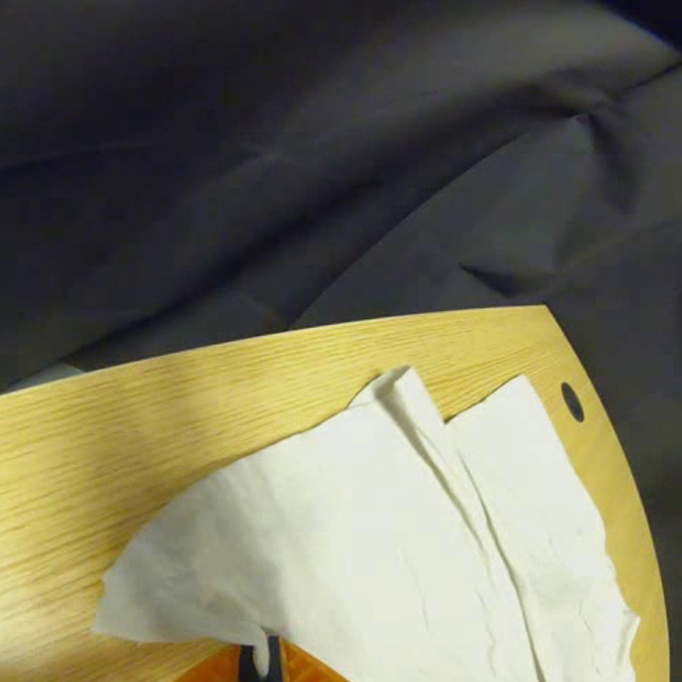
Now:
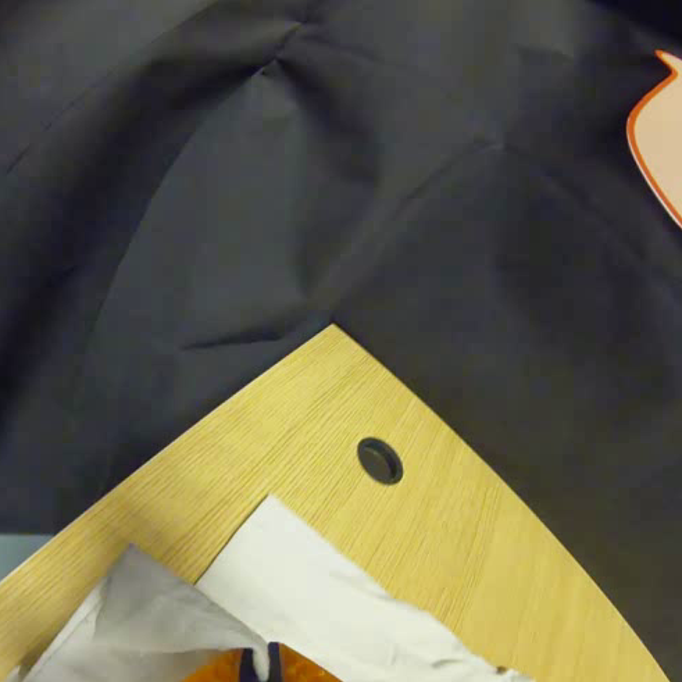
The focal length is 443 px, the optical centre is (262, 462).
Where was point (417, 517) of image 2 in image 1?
[591, 451]
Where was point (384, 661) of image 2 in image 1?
[572, 528]
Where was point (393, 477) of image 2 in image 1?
[578, 417]
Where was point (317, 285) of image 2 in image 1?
[565, 264]
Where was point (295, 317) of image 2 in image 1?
[534, 283]
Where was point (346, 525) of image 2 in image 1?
[557, 426]
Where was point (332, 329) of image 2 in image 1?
[543, 307]
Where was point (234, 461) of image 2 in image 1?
[501, 345]
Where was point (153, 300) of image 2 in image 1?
[454, 225]
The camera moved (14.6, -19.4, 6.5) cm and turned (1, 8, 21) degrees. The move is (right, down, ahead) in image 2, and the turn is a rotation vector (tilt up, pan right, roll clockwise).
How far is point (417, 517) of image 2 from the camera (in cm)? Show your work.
Match in image 1: (591, 451)
Lens distortion: too large to triangulate
Estimated depth ≈ 41.0 cm
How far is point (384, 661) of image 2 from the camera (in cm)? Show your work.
Match in image 1: (572, 528)
Lens distortion: too large to triangulate
Estimated depth ≈ 29.6 cm
